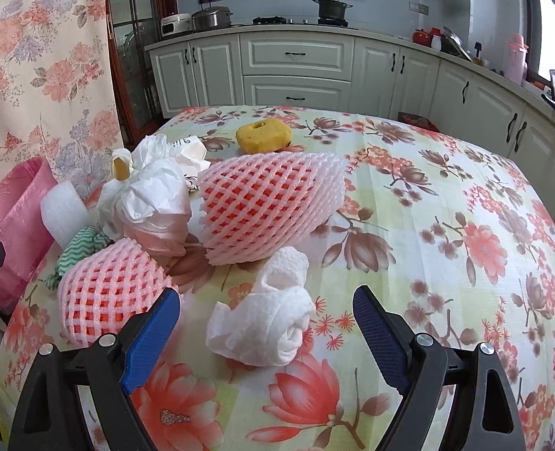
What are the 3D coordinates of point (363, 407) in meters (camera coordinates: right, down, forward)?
(0.059, 0.120, 0.120)

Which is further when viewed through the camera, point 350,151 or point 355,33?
point 355,33

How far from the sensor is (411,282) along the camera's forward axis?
0.181 m

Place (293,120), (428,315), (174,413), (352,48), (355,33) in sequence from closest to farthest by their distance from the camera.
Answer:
(174,413), (428,315), (293,120), (355,33), (352,48)

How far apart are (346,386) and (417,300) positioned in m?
0.092

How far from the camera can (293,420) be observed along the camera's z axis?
4.59 inches

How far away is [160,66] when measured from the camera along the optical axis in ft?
4.688

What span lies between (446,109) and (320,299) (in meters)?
1.541

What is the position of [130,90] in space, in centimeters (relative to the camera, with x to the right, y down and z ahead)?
(-125.1, -116.6, 156.2)

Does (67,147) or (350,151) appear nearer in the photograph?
(350,151)

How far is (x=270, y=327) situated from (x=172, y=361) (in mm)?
88

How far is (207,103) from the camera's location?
1.650 m

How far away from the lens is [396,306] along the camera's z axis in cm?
16.8

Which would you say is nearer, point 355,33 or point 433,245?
point 433,245

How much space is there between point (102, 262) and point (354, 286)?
18.6 centimetres

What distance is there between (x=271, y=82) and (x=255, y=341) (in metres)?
1.694

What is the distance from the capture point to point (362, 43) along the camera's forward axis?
3.663 feet

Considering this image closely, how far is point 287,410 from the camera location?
12.2 centimetres

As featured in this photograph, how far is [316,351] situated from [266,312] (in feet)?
0.195

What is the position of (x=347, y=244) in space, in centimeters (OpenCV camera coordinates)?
(6.3, 1.7, 21.1)

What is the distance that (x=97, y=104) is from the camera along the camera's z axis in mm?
478

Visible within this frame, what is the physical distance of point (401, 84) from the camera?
124.2 cm

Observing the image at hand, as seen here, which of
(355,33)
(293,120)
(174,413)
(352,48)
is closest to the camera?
(174,413)
